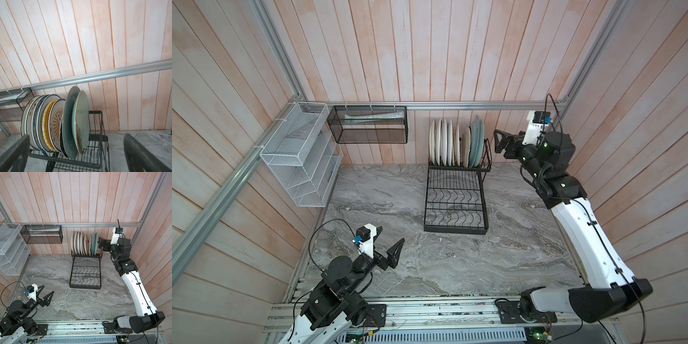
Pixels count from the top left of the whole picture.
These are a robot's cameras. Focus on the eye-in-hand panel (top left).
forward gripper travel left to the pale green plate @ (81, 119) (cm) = 19
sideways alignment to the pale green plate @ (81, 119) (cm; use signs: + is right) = 2
